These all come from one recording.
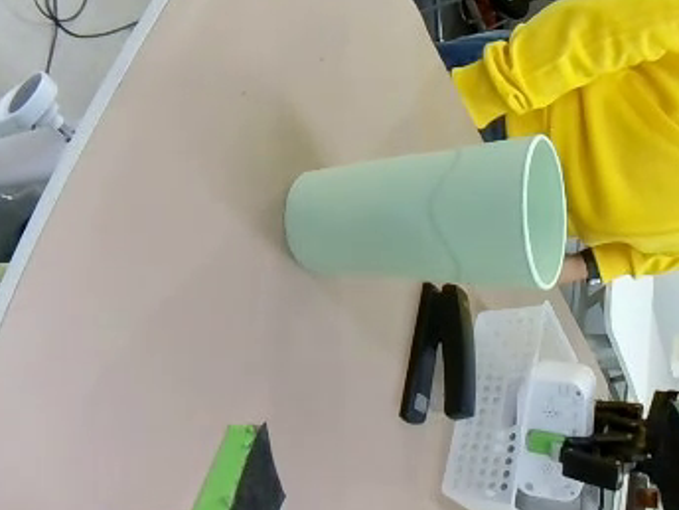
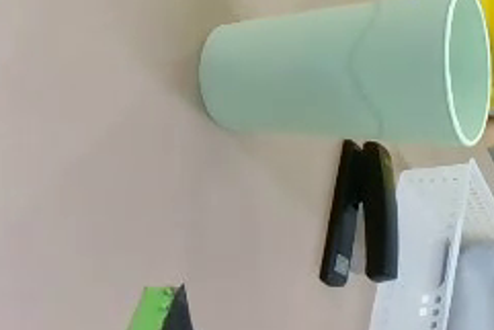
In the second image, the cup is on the right.
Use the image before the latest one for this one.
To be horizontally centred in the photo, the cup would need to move left.
